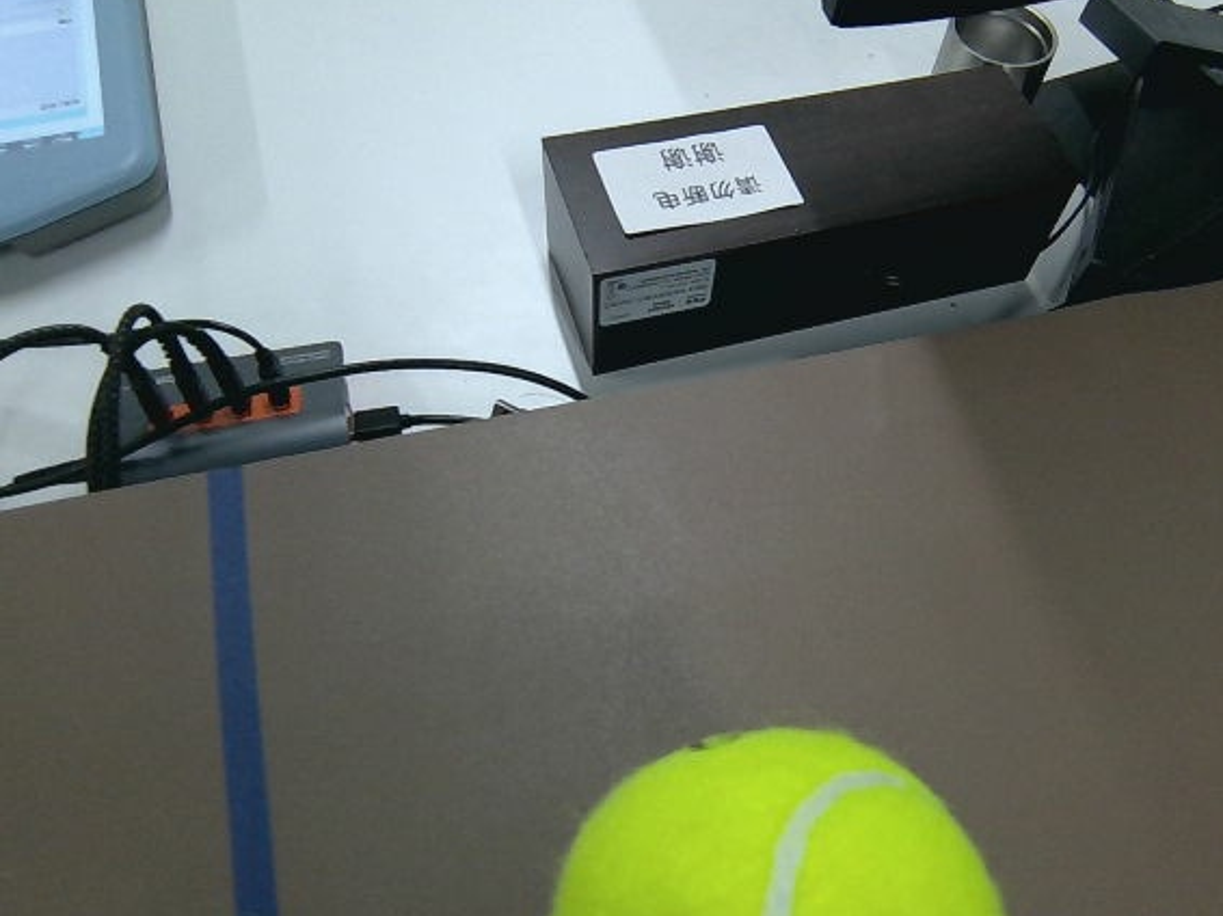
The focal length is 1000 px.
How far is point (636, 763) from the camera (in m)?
0.270
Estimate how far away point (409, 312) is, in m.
0.457
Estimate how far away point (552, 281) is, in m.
0.473
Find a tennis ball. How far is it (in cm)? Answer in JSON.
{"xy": [770, 867], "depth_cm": 12.4}
